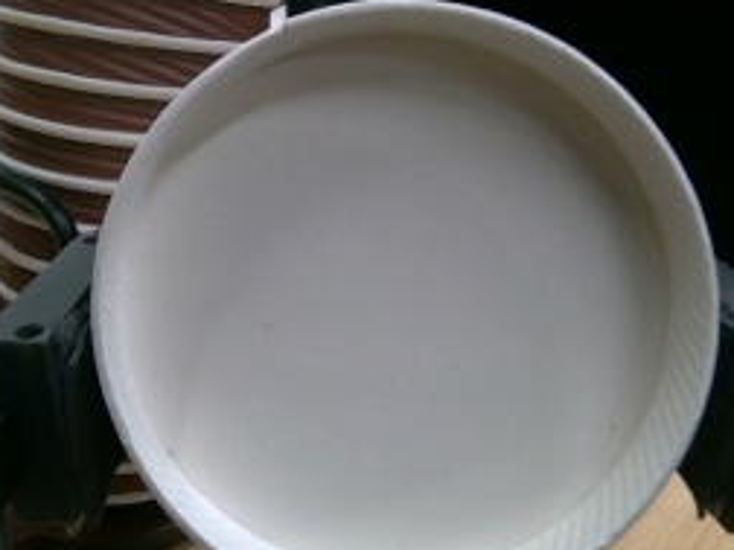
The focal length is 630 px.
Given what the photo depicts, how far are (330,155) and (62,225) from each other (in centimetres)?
11.4

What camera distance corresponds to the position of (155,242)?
0.076 meters

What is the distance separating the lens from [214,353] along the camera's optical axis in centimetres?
8.0

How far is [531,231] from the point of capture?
8.3 cm

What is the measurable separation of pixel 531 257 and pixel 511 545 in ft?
0.117

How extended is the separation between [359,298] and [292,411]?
17 millimetres

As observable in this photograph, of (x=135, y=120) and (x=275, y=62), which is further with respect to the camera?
(x=135, y=120)

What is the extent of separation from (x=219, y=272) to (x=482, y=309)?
3.4 centimetres

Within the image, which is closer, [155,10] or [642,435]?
[642,435]

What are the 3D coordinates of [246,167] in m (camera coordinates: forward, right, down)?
(0.078, -0.015, -0.014)

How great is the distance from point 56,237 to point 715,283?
0.152 metres

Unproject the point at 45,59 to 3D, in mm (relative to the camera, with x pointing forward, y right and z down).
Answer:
(158, -85, -57)

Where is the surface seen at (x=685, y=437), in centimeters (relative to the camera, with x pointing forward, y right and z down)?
(7.5, 3.6, 1.8)

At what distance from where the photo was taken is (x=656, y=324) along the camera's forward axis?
8.2 centimetres

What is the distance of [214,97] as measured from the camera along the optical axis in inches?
2.87

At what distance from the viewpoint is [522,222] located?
83 mm

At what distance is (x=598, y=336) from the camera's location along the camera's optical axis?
8.3cm

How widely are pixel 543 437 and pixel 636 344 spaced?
1.6cm

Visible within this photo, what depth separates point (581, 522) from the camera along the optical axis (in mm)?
78

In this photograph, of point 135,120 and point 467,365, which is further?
point 135,120

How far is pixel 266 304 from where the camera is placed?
8.1 cm
